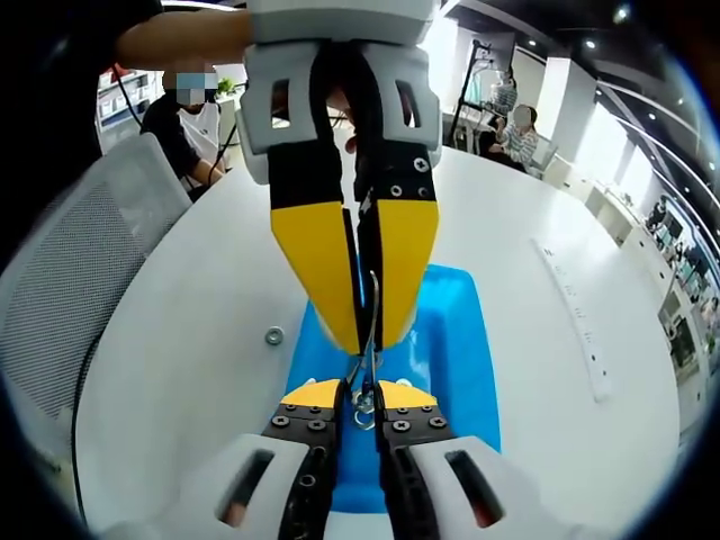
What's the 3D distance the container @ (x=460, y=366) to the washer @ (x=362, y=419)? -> 81 millimeters
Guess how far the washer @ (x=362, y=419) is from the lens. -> 143 millimeters
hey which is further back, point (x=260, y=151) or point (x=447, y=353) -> Point (x=447, y=353)
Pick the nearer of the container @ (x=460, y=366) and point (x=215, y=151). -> The container @ (x=460, y=366)
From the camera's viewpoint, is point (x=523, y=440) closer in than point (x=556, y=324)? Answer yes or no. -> Yes
